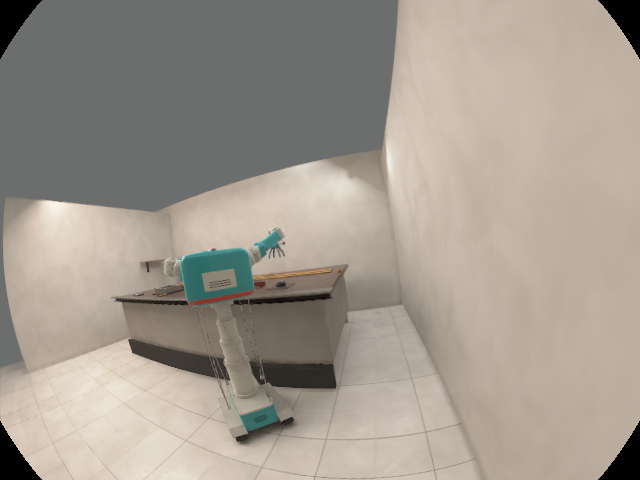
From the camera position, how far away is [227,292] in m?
1.150

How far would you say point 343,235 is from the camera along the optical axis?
139.78 inches

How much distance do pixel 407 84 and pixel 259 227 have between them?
3.290m

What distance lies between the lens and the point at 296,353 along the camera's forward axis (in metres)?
1.633

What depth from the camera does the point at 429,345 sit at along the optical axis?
66.33 inches

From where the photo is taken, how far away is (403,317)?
279.8 cm

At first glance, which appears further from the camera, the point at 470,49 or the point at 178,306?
the point at 178,306

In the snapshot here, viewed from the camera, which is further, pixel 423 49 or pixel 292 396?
pixel 292 396

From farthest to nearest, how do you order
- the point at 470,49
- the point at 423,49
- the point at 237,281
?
the point at 237,281
the point at 423,49
the point at 470,49

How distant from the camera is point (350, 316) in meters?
3.288

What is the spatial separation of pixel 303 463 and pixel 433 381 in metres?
1.107

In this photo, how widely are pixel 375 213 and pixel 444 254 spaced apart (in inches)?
90.67

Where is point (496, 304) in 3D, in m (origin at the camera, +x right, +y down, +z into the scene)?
(0.662, 0.242, 0.621)

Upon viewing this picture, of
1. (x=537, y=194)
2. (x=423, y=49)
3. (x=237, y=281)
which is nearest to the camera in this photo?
(x=537, y=194)

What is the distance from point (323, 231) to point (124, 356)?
3740mm

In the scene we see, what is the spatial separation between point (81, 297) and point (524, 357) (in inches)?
184.32

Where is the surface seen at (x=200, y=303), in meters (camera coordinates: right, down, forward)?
(-0.656, 0.348, 1.060)

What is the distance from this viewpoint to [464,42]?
0.407 meters

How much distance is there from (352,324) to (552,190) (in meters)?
2.938

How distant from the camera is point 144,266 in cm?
343.4

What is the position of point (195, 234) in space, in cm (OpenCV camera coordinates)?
(-262.5, -11.6, 416.8)

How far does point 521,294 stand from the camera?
465 mm

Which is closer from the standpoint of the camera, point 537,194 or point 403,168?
point 537,194
